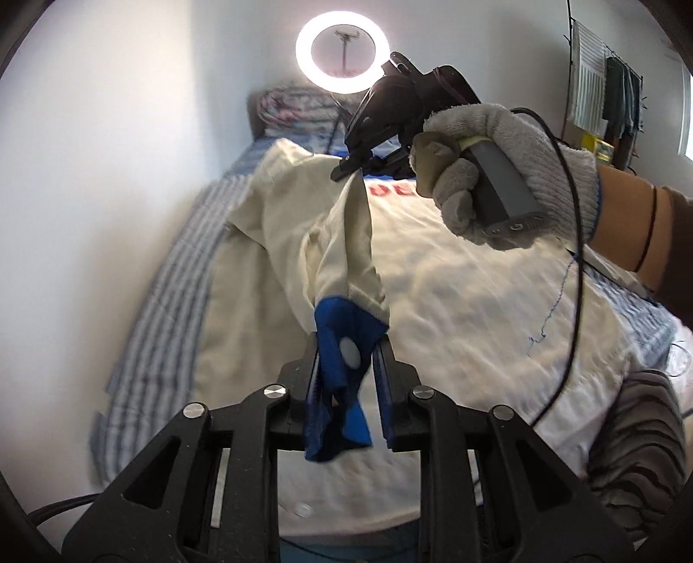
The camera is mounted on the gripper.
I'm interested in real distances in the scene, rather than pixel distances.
Find the distance between point x=239, y=111 and point x=406, y=273. Answer: Around 901 millimetres.
what's the real distance point x=381, y=60 to point x=495, y=383 Answer: Around 725 millimetres.
Any idea how far point x=201, y=207 is from point x=545, y=376? Answer: Somewhere around 592 millimetres.
Need the farther of point x=524, y=232 and point x=239, y=111 from the camera. Answer: Probably point x=239, y=111.
How much more depth does point x=381, y=60 have than point x=545, y=376? Answer: It's 352 millimetres deeper.
Is it point x=201, y=207 or point x=406, y=273 that's farther from the camera? Answer: It would be point x=201, y=207.
For this image, determine the depth of point x=495, y=383. Answer: Close to 179 millimetres.
